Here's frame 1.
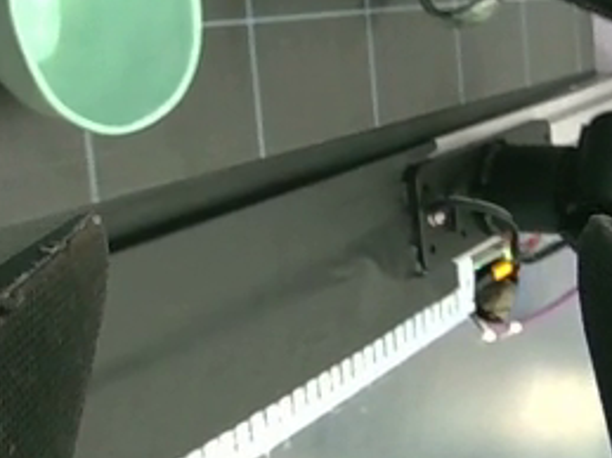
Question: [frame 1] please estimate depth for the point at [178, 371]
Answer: 17.5 in

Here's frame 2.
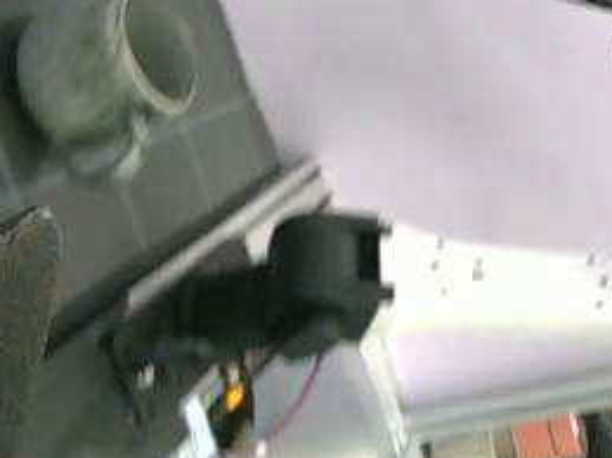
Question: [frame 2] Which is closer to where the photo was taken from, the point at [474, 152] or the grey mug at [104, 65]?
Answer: The grey mug at [104, 65]

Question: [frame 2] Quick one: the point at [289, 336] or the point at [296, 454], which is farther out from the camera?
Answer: The point at [296, 454]

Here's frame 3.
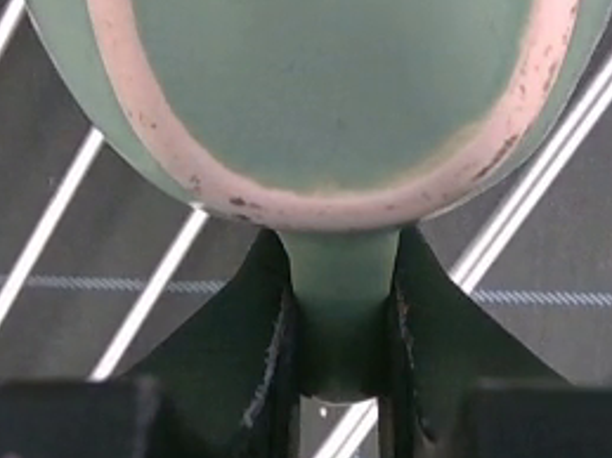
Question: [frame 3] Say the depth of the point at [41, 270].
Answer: 9.1 in

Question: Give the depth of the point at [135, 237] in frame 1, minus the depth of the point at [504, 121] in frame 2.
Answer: -16.8 in

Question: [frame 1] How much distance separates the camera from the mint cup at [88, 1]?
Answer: 14.5 in

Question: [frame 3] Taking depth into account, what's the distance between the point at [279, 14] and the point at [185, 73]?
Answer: 0.4 in

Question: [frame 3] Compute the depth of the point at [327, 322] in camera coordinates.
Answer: 4.5 in

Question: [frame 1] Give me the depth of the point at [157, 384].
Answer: 17.1 in

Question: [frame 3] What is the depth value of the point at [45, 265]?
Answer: 9.1 in

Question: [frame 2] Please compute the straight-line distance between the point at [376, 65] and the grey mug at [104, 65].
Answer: 15.8 in

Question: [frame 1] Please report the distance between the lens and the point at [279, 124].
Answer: 19.4 in

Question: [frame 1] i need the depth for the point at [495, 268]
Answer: 26.7 in

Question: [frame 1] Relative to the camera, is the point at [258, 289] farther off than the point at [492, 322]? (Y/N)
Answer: N

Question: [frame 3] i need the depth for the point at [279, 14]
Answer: 2.8 in

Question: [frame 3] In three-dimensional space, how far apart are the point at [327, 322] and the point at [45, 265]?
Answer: 5.3 in

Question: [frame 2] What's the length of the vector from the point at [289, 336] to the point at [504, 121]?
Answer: 14.3 in

